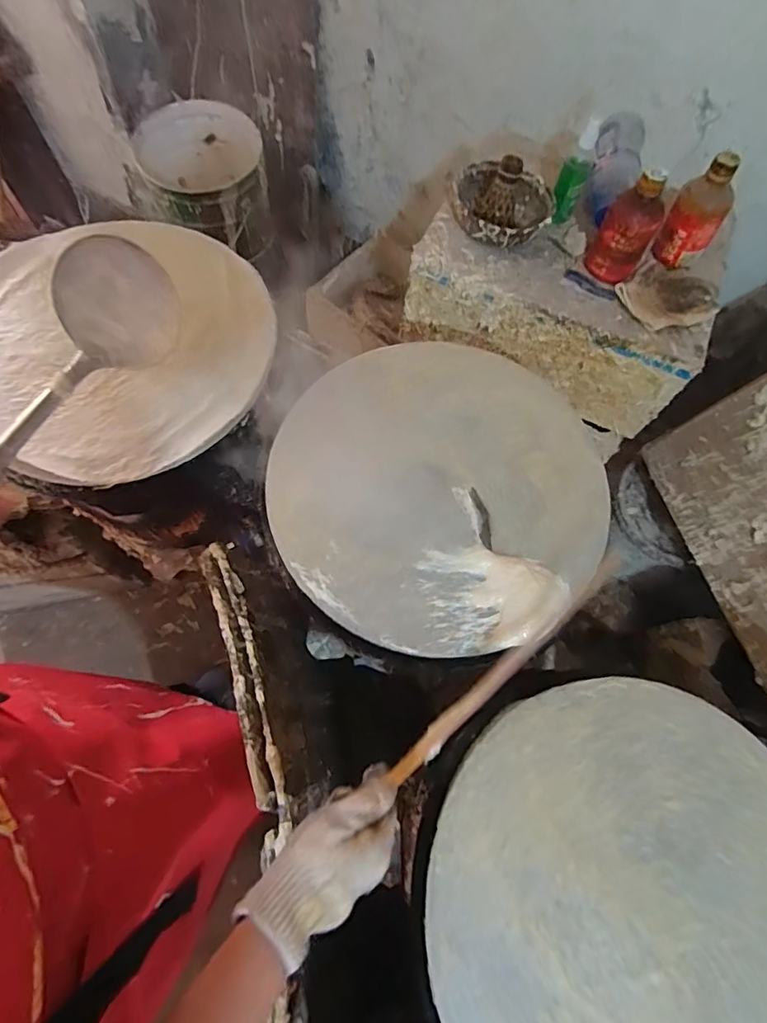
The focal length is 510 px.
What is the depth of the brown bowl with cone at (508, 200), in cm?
71.1
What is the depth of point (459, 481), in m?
0.56
